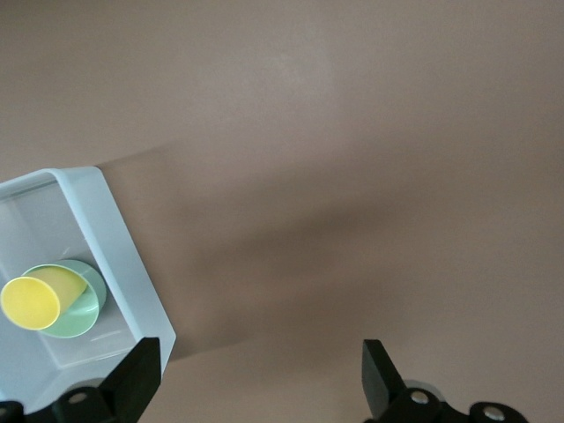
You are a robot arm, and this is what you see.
### Could you estimate how far the yellow cup @ (36,300) is from the fingertips of the gripper?
0.434 metres

